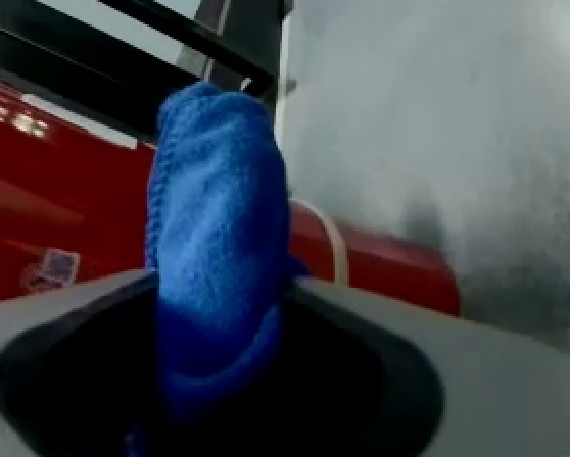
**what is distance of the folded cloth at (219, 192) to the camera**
Close to 0.098 m.

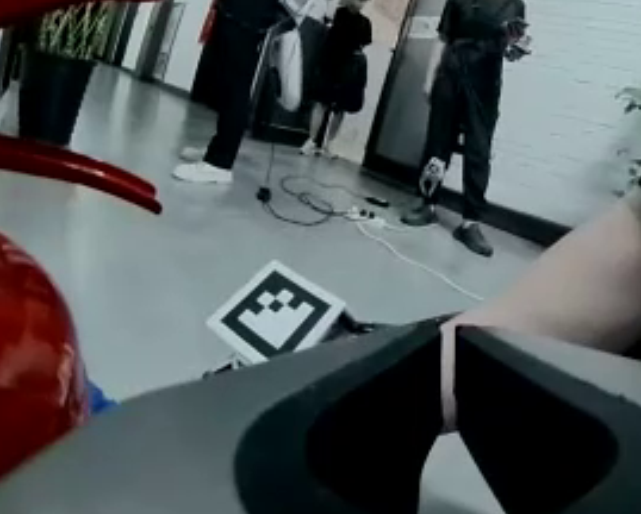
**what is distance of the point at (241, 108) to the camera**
Close to 1.723 m.

